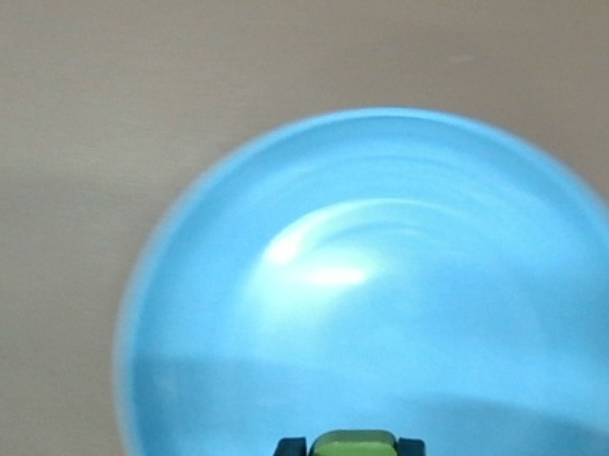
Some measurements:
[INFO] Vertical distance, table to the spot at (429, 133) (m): 0.022
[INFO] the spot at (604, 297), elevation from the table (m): 0.018
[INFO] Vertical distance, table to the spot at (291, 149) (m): 0.020
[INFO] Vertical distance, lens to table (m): 0.238
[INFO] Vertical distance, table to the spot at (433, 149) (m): 0.018
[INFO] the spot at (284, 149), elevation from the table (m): 0.021
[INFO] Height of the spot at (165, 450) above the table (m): 0.019
